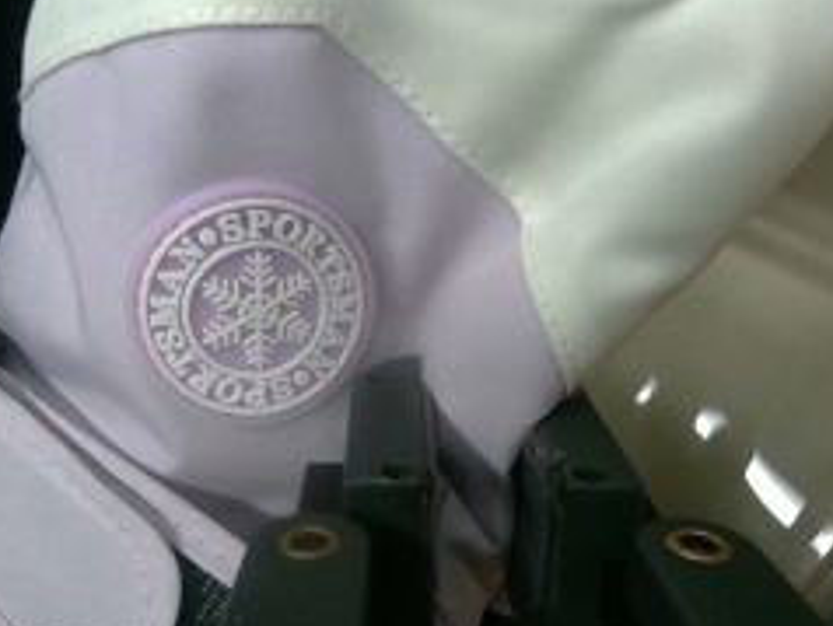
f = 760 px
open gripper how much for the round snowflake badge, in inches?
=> 1 in
